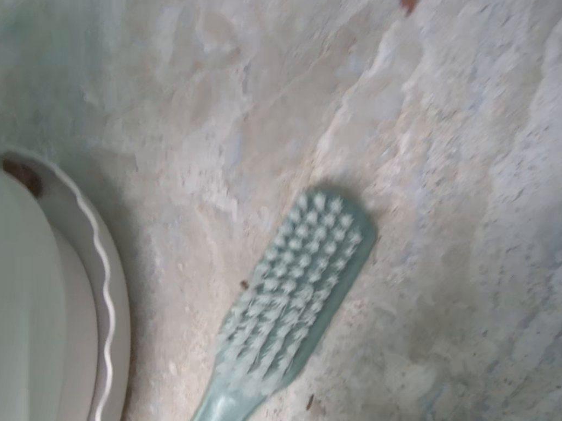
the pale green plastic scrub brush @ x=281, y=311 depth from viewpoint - 0.14 metres
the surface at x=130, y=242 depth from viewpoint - 0.18 metres
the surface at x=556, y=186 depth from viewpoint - 0.12 metres
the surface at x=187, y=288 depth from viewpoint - 0.16 metres
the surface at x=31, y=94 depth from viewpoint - 0.21 metres
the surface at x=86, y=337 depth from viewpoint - 0.16 metres
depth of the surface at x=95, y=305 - 0.17 metres
